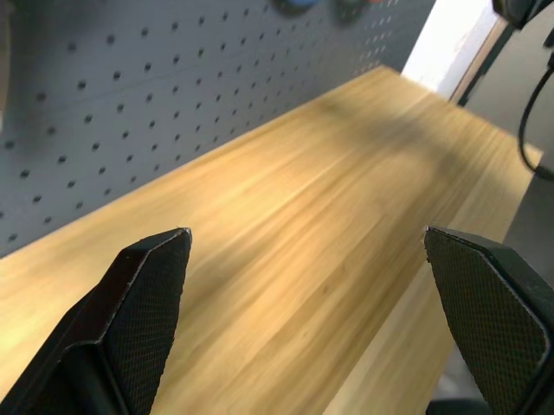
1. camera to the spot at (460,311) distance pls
8.4 centimetres.
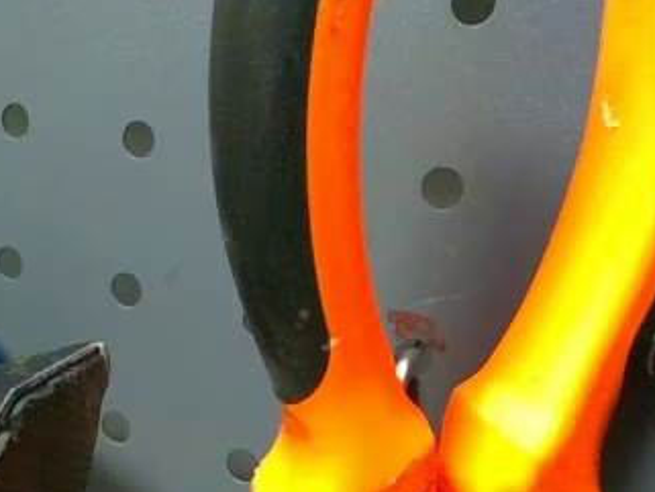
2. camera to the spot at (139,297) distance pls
14.0 centimetres.
